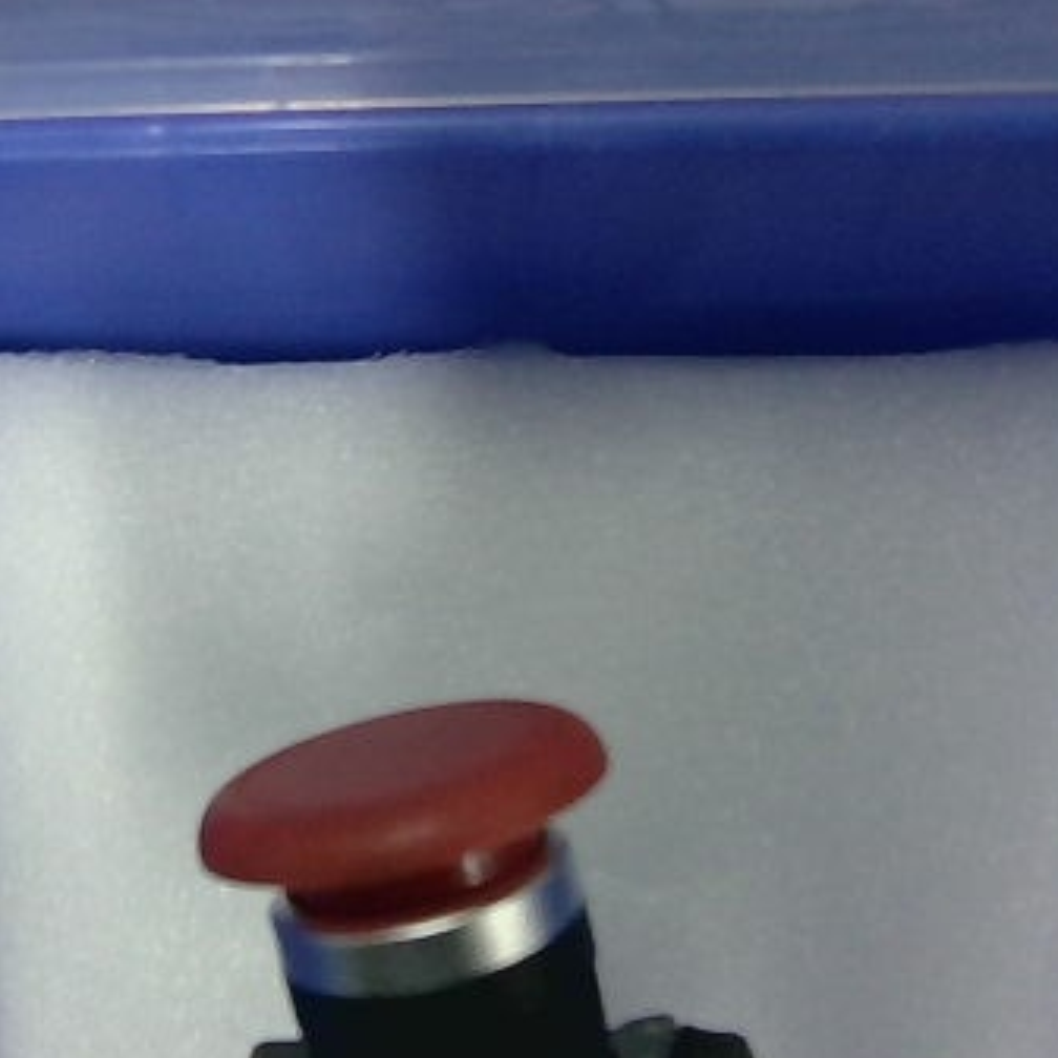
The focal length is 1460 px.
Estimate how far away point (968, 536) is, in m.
0.206
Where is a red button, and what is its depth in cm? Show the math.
Position in the image: (401, 817)
Edge pixels: (210, 865), (601, 768)
Size in pixels = √((601 − 210)² + (865 − 768)²) = 403 px
True size ≈ 3.7 cm
Distance from the camera = focal length × true size ÷ size in pixels = 1460 × 3.7 ÷ 403 = 13.4 cm
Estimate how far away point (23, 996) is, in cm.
21.9
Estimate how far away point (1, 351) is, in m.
0.210
